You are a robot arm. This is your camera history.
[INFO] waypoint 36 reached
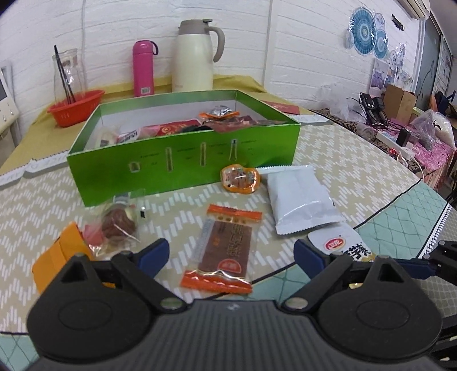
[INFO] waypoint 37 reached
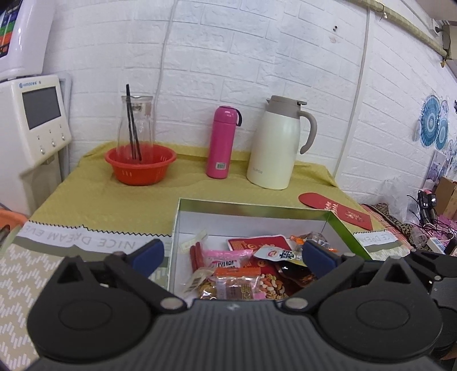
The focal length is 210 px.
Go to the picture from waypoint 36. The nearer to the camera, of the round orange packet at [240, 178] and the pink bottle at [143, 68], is the round orange packet.
